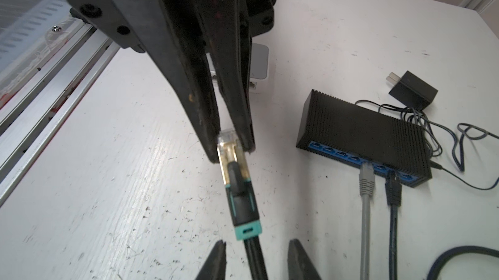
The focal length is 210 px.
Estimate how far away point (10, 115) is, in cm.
21.2
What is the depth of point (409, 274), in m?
0.191
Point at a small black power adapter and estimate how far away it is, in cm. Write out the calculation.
Location: (412, 90)
Edges: (401, 102), (418, 77)
Apparent span = sqrt((418 - 401)**2 + (102 - 77)**2) = 30 px
Real span ~ 4.1 cm
Depth = focal length * real span / apparent span = 210 * 4.1 / 30 = 28.7 cm
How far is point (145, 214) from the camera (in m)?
0.183
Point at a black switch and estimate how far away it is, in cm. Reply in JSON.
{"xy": [363, 135], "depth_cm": 23.2}
